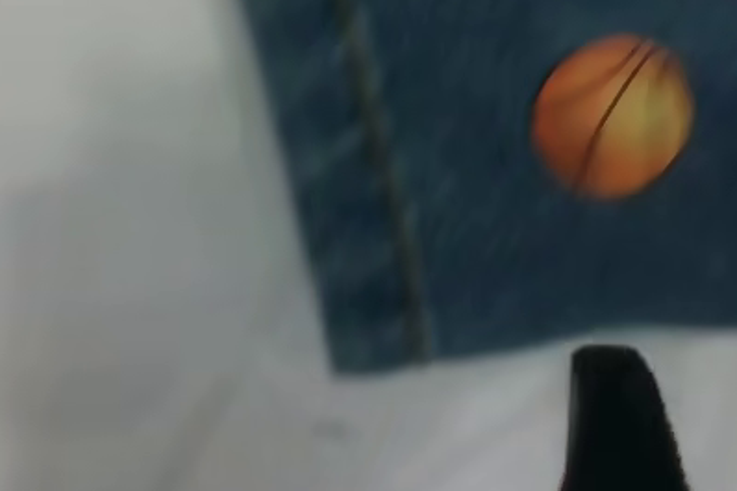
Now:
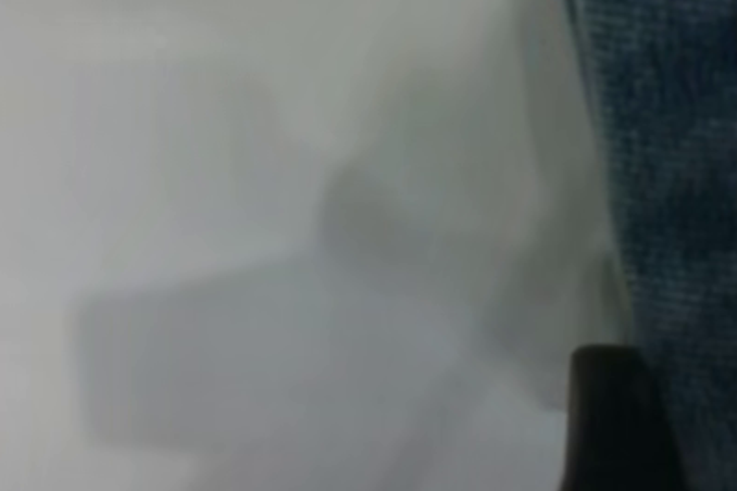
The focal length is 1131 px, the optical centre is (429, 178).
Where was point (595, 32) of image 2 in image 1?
[252, 1]
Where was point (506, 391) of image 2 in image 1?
[225, 258]
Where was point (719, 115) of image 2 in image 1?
[330, 49]
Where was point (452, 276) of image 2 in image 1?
[181, 176]
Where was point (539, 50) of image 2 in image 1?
[225, 20]
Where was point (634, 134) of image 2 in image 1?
[281, 63]
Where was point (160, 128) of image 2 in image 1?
out of view
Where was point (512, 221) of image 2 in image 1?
[218, 135]
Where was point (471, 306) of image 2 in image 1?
[196, 197]
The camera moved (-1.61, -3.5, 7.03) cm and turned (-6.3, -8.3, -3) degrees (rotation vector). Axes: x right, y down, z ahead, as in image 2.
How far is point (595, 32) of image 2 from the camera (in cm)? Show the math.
In image 1: (252, 1)
Lens distortion: small
Corrected for the turn = (252, 1) rotated by (6.3, 8.3, 3) degrees = (428, -131)
Disparity in x = 428 - 595 = -167 px
Pixels from centre = 428 - 429 = -1 px
Depth = (focal length × move right - pixels from centre × move ahead) / disparity = (1131 × (-1.61) - (-1) × 7.03) / (-167) = (-1820.91 - (-7.03)) / (-167) = -1813.88 / (-167) = 10.9 cm
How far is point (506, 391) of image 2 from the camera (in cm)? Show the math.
In image 1: (225, 258)
Lens distortion: small
Corrected for the turn = (225, 258) rotated by (6.3, 8.3, 3) degrees = (391, 127)
Disparity in y = 127 - 391 = -264 px
Pixels from centre = 127 - 178 = -51 px
Depth = (focal length × move down - pixels from centre × move ahead) / disparity = (1131 × (-3.5) - (-51) × 7.03) / (-264) = (-3958.5 - (-358.53)) / (-264) = -3599.97 / (-264) = 13.6 cm
